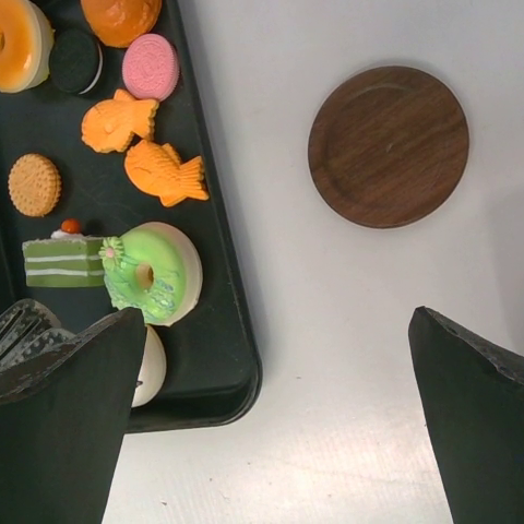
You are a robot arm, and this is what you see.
- Coming at the green doughnut at column 151, row 262 from the side opposite the gripper: is that from the left or right in the image?
- left
- Is the x-value of the green doughnut at column 151, row 262 larger than that of the green cake slice at column 61, row 259 in the image?
- yes
